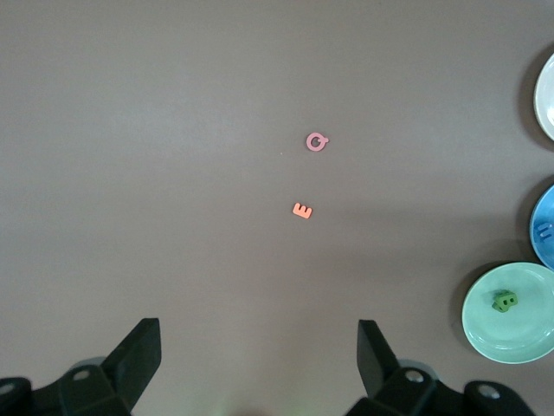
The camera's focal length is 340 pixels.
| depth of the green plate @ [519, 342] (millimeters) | 644 |
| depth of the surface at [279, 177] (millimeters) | 619 |
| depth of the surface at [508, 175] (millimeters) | 604 |
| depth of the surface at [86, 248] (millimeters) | 653 |
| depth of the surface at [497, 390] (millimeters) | 94 |
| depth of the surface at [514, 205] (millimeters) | 611 |
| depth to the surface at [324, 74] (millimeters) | 590 |
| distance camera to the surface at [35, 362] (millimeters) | 693 |
